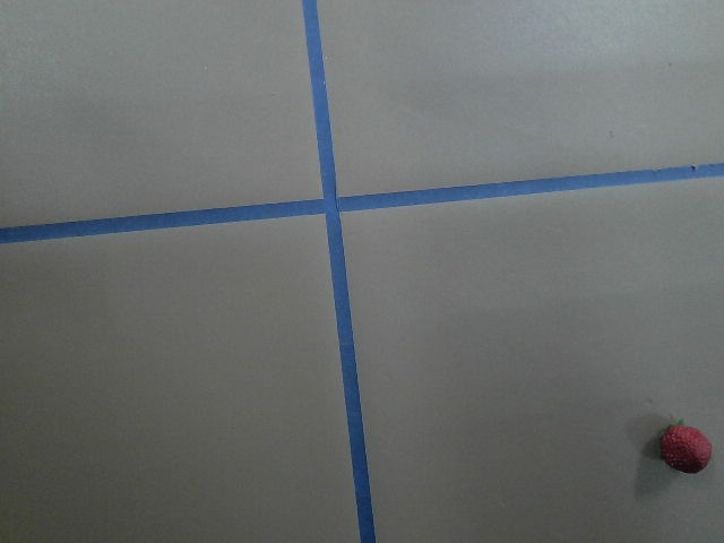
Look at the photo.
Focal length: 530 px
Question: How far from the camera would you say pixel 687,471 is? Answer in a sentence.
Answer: It's about 343 mm away.

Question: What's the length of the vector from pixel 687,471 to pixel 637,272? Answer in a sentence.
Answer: They're about 135 mm apart.

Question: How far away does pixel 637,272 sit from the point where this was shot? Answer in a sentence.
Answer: I'd estimate 369 mm.

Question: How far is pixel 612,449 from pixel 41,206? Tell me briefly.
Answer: Looks like 410 mm.

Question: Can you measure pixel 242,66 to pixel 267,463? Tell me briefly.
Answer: About 261 mm, straight-line.

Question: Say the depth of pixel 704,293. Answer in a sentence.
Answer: Its depth is about 373 mm.

